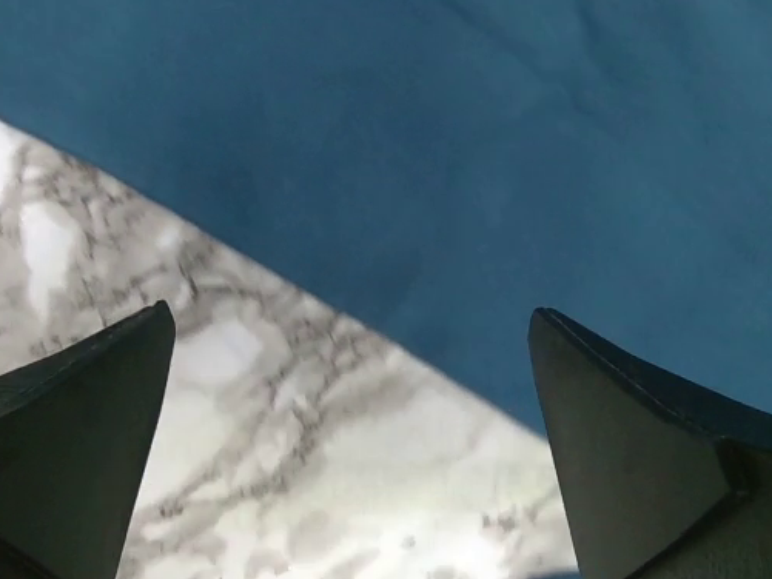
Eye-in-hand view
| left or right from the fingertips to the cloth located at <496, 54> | Right. |
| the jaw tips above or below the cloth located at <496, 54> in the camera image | Below. |
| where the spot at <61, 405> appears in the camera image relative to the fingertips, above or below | Below. |
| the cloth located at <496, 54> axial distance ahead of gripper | 0.08 meters. |
